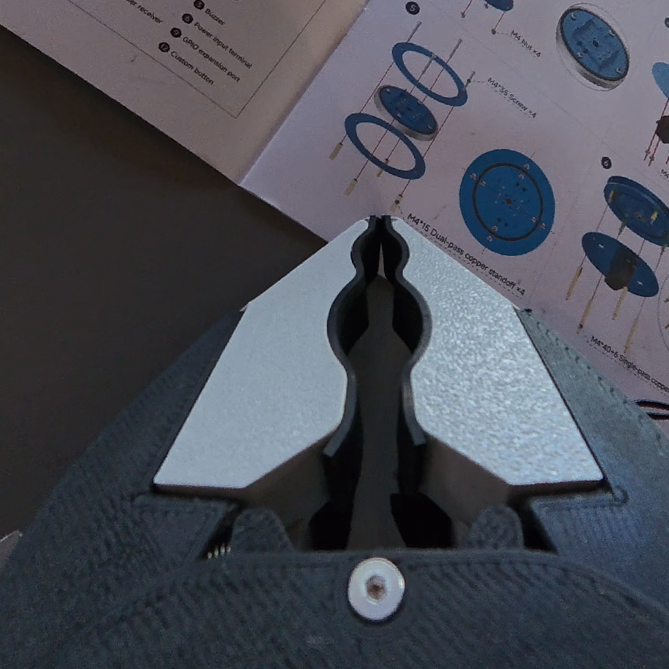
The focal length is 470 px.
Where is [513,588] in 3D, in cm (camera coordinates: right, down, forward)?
(2.0, 2.7, 5.3)

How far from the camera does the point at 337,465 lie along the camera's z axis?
7.6 cm

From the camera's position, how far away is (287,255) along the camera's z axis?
5.75 inches

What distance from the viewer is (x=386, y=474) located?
0.153 meters

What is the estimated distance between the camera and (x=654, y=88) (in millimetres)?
171

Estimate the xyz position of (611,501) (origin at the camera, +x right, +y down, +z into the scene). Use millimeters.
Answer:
(38, 22, 63)

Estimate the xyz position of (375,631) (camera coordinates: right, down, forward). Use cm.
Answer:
(0.5, 2.9, 5.2)

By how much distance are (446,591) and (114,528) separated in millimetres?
42

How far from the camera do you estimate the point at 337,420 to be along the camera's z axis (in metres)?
0.077

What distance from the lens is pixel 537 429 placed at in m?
0.072

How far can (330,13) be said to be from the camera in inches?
5.59

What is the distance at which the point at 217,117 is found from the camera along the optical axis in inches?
5.39

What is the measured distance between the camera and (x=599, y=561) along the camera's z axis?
0.189 ft
